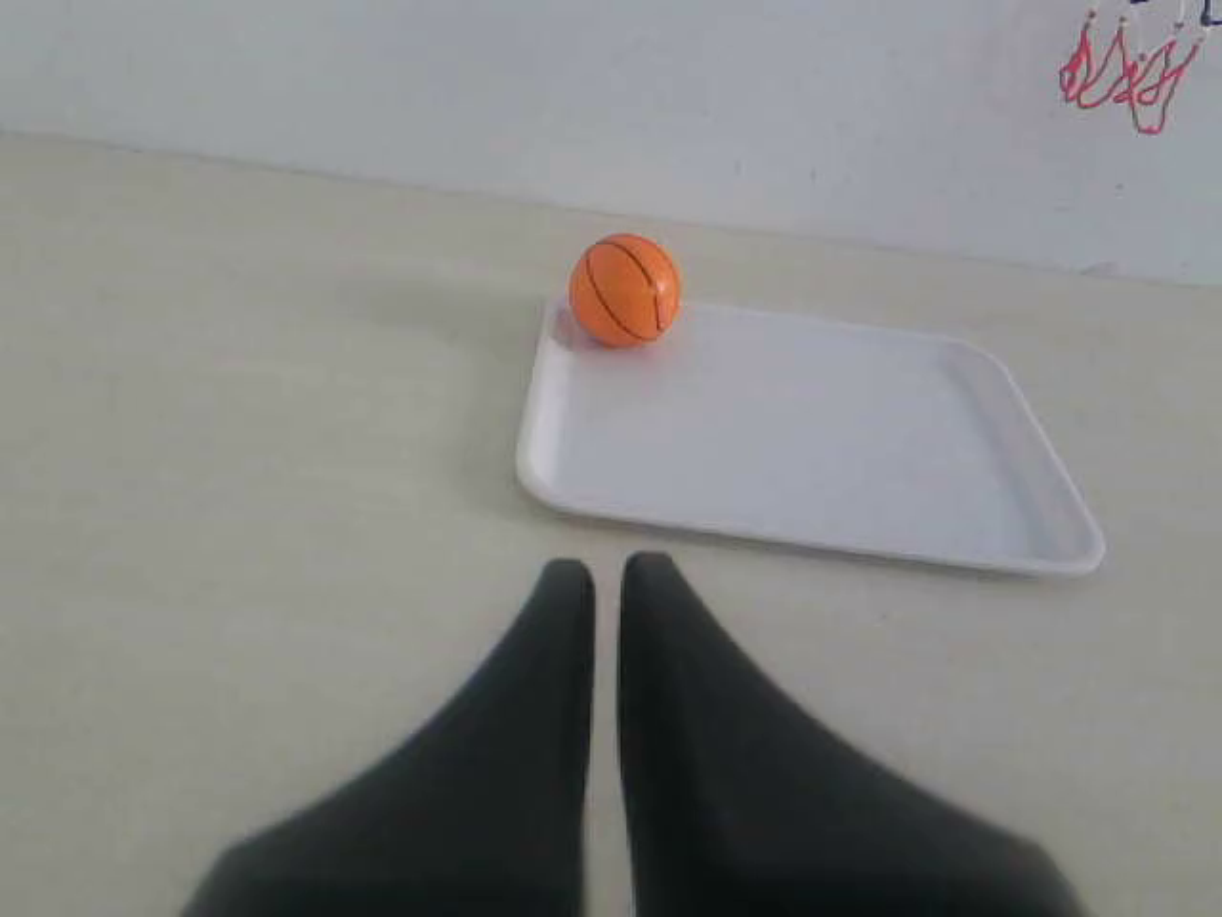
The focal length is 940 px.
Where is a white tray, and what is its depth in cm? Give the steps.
Position in the image: (839, 497)
Opposite edges: (529, 393), (1064, 468)
Apparent span = √((1064 - 529)² + (468 - 393)²) = 540 px
Actual span ≈ 26.2 cm
Depth = focal length · actual span / apparent span = 940 · 26.2 / 540 = 45.6 cm
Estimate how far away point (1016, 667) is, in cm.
35.9
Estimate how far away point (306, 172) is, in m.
0.659
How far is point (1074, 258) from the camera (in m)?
0.682
